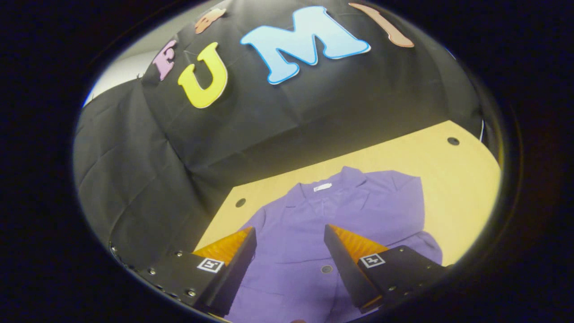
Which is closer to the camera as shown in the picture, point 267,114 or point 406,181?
point 406,181

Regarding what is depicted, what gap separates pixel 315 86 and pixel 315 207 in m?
0.391

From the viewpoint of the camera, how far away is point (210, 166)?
0.737 meters

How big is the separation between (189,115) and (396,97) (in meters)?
0.887

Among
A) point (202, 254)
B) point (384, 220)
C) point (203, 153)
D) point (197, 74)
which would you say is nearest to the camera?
point (202, 254)

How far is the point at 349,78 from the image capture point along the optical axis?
327 mm

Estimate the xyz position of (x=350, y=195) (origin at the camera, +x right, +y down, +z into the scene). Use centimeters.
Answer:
(15.0, 8.1, 31.0)

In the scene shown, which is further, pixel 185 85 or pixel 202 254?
pixel 185 85

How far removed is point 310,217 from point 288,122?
13.73 inches

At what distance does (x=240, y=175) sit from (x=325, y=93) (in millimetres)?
563

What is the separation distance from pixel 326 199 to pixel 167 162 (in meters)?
1.053

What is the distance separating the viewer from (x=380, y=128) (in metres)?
0.398

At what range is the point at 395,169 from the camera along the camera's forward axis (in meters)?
0.306

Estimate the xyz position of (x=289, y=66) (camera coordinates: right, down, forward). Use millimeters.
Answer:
(7, -355, 352)

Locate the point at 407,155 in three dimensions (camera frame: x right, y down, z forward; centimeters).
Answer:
(35.4, -3.3, 31.2)

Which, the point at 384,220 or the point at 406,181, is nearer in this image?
the point at 384,220

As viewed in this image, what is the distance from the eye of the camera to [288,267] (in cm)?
21.5

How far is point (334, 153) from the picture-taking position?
19.55 inches

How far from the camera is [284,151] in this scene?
546 millimetres

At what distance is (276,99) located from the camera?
1.428ft

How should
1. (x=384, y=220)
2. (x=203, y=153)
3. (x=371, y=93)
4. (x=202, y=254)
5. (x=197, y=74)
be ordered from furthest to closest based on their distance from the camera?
(x=203, y=153), (x=197, y=74), (x=371, y=93), (x=384, y=220), (x=202, y=254)

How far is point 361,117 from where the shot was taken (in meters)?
0.396

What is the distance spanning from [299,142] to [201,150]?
0.543m
